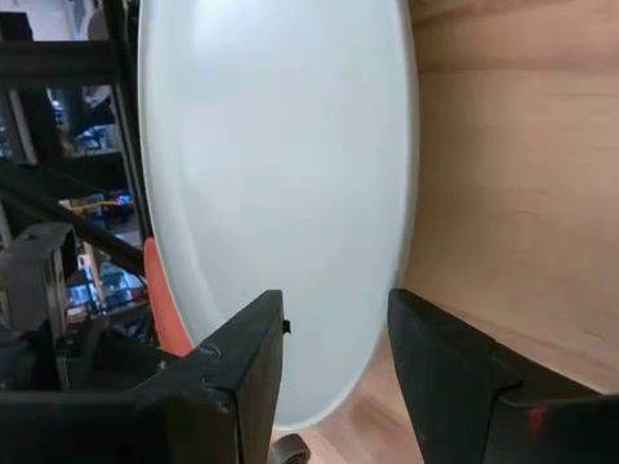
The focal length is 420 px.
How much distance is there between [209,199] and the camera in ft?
0.841

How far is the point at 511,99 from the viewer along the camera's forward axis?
0.086m

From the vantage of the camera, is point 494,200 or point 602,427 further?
point 494,200

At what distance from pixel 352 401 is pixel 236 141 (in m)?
0.134

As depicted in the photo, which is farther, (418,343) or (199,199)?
(199,199)

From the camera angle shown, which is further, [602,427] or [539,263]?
[539,263]

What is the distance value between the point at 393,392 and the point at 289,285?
65 millimetres

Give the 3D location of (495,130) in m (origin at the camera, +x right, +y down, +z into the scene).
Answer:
(0.040, -0.022, 0.090)

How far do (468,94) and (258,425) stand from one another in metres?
0.081

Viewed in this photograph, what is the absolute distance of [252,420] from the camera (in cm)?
6.6

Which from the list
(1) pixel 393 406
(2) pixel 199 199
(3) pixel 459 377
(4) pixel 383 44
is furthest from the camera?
(2) pixel 199 199

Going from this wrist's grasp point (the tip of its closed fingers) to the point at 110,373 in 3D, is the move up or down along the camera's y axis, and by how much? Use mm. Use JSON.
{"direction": "down", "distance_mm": 60}

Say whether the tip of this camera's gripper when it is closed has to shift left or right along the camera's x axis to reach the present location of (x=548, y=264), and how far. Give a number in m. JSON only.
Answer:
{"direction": "right", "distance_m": 0.041}

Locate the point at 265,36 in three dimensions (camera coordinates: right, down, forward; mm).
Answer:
(-18, -77, 165)

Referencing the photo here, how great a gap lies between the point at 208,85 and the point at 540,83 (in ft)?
0.602

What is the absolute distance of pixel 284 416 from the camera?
17.4cm

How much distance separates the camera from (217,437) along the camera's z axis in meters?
0.049

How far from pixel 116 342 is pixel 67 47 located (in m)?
0.329

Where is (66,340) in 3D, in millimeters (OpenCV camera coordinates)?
(-133, 59, 224)

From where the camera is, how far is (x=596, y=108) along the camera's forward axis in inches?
2.87

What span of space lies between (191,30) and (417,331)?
0.710 ft

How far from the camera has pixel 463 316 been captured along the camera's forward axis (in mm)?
110

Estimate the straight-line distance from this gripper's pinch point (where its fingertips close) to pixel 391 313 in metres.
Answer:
0.014

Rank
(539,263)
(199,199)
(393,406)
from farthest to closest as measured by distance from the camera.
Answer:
(199,199) > (393,406) > (539,263)

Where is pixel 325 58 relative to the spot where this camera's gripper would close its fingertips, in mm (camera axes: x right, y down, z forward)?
(-4, -76, 24)

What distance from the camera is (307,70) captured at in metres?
0.144

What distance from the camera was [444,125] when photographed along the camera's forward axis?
0.333 ft
